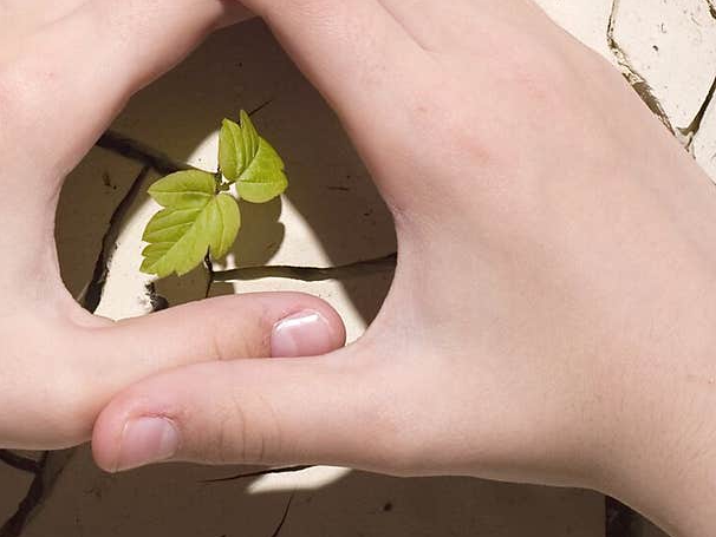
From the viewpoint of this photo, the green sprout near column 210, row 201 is 0.43 meters away.
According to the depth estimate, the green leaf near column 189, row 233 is 0.43 meters from the camera.
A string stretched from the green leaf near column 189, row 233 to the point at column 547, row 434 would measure 0.08 meters.
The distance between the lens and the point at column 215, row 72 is 0.45 meters.
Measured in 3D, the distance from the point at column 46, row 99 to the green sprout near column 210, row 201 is 0.04 meters.
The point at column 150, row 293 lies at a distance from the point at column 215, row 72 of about 0.05 meters.
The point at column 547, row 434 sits 0.41 meters from the camera.
